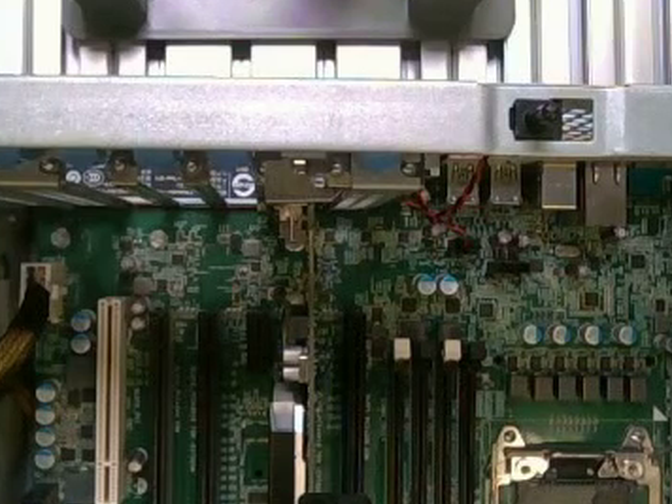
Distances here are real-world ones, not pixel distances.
What's the straight distance from the spot at pixel (548, 367) over to the spot at pixel (546, 48)? -> 14.8 centimetres
Find the depth of the spot at pixel (323, 210). -> 32.3 centimetres
The spot at pixel (165, 270) and the spot at pixel (134, 168): which one is nearer to the camera? -> the spot at pixel (134, 168)
Check whether the distance from the camera to the spot at pixel (72, 93) exceeds 7 centimetres. -> yes
What's the distance to the spot at pixel (548, 367) from the camera position? -> 32.9 centimetres
depth from camera for the spot at pixel (546, 48) -> 35.4 centimetres
Could you check if the spot at pixel (42, 242) is closer to the camera than 60 centimetres? -> yes
What is the Euclidean distance between the spot at pixel (323, 210) and the spot at pixel (72, 93)? -> 17.0 centimetres
